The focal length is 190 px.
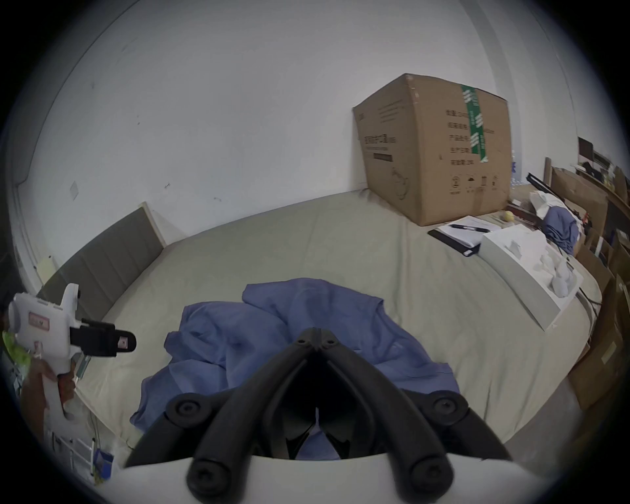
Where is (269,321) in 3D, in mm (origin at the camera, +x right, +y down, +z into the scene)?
(-81, 123, 313)

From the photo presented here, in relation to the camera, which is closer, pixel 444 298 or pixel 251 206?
pixel 444 298

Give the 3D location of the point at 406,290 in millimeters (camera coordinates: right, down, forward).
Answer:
(190, 80, 353)

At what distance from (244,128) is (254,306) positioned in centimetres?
98.2

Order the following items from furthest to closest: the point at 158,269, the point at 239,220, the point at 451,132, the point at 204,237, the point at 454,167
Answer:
1. the point at 239,220
2. the point at 204,237
3. the point at 158,269
4. the point at 454,167
5. the point at 451,132

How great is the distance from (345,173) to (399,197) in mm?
460

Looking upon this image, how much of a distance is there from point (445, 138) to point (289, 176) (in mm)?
828

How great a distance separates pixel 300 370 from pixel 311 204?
949mm

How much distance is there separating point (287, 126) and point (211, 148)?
1.512ft

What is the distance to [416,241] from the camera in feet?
1.616

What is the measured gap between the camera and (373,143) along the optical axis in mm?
764

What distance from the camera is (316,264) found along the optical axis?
1.665ft

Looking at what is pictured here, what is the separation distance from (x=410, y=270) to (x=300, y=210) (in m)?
0.662

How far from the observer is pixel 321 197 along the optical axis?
1078 mm

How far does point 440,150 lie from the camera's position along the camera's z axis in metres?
0.432

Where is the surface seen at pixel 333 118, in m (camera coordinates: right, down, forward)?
(0.106, -0.746, 0.868)

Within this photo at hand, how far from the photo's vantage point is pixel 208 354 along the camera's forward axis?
298 mm

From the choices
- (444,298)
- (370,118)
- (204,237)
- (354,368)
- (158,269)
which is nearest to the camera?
(354,368)

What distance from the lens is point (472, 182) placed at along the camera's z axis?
0.478 m

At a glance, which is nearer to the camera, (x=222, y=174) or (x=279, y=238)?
(x=279, y=238)

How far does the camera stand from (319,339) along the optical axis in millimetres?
92

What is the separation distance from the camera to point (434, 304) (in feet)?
1.007
